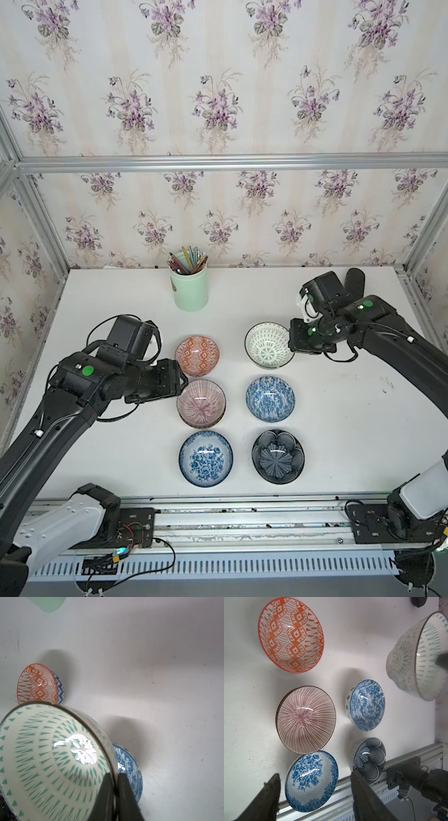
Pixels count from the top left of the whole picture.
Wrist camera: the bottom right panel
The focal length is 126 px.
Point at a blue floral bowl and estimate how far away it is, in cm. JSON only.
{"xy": [311, 781], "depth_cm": 29.9}
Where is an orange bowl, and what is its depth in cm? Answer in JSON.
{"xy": [290, 634], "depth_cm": 26.0}
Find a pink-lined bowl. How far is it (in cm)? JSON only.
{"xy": [306, 719], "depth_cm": 27.0}
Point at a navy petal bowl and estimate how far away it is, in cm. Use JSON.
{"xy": [367, 757], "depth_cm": 36.8}
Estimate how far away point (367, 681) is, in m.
0.306
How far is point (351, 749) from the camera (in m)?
0.331
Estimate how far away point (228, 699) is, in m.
0.231
